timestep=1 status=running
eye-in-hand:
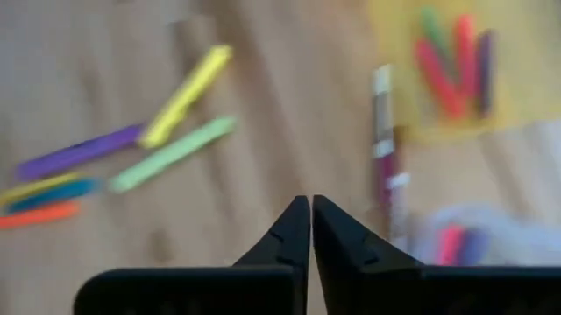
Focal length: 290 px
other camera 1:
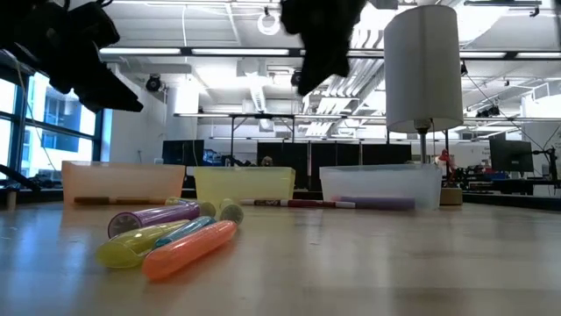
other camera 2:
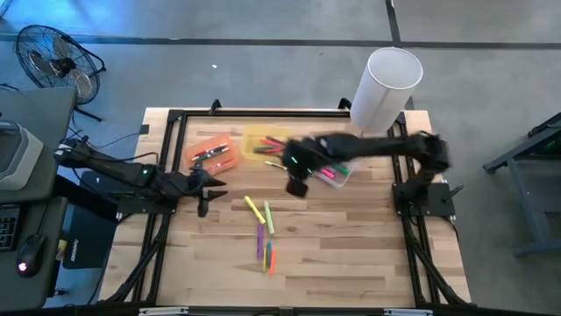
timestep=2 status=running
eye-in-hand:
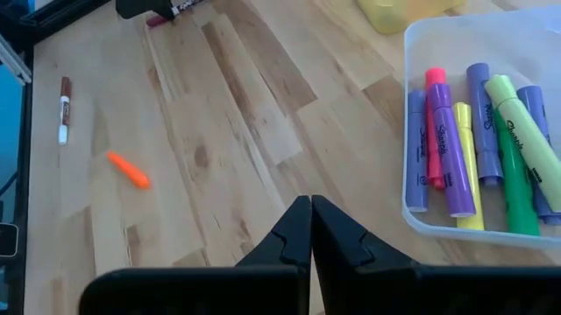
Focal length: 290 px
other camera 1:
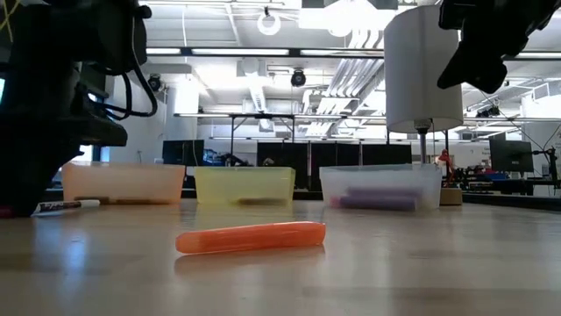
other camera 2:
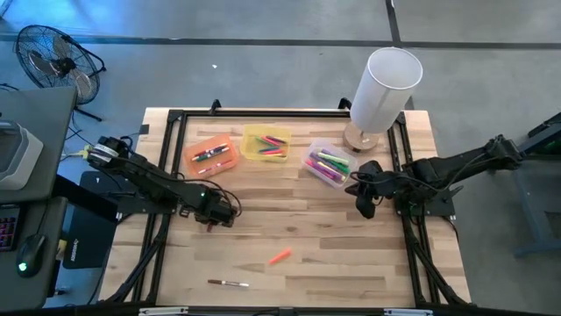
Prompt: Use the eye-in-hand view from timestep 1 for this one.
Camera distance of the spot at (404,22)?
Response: Approximately 29.3 cm.

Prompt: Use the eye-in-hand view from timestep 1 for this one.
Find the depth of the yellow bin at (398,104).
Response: Approximately 27.8 cm.

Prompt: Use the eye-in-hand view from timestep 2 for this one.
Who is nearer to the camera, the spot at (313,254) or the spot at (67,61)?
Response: The spot at (313,254).

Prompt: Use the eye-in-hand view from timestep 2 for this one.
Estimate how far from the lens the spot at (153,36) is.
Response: Approximately 46.4 cm.

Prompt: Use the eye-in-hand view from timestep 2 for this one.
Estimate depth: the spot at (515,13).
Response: Approximately 22.6 cm.

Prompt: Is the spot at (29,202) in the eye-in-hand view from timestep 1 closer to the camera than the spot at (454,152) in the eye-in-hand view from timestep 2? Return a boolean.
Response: False

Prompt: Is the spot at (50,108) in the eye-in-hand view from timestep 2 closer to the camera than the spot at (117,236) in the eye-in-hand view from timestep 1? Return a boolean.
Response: False

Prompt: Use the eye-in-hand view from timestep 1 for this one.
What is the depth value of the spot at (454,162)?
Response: Approximately 27.1 cm.

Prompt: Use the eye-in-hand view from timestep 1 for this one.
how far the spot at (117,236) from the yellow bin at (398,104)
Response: Approximately 30.0 cm.

